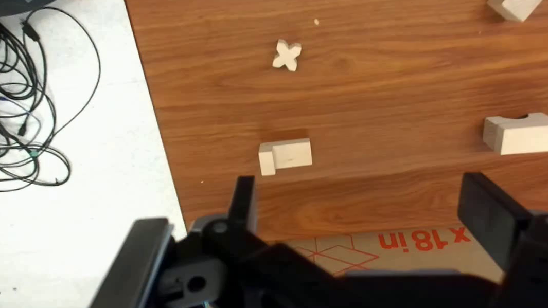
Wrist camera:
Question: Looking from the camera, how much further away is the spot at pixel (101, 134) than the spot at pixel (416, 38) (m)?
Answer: Around 0.902 m

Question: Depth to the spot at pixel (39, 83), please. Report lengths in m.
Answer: Around 1.220 m

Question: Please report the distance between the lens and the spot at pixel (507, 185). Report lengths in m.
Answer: Around 0.450 m

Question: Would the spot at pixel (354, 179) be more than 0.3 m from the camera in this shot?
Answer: Yes

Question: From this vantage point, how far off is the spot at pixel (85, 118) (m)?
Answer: Around 1.265 m

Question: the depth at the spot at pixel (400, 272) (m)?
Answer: Around 0.097 m

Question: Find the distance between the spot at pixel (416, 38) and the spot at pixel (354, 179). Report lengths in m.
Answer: Around 0.177 m

